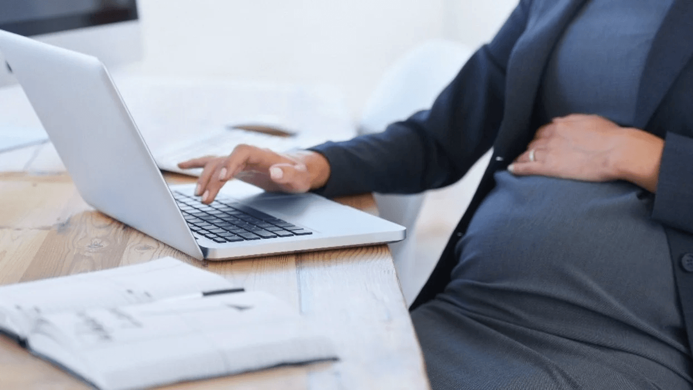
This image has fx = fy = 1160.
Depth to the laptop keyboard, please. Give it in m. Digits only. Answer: 1.35
